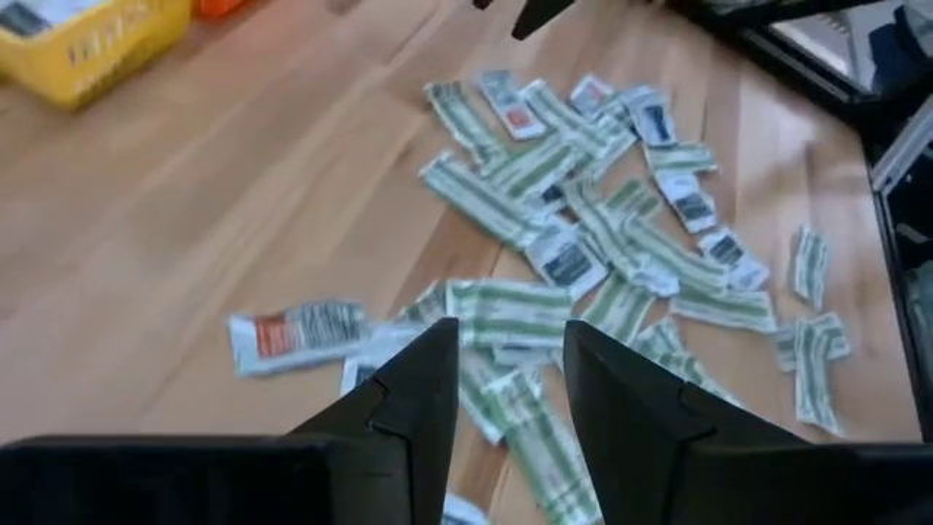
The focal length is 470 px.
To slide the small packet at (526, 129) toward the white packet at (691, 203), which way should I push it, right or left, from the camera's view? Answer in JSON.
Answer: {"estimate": "right"}
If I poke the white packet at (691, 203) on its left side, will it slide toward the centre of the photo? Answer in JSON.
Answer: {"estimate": "no"}
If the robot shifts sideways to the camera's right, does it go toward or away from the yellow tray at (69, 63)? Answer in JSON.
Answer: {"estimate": "away from"}
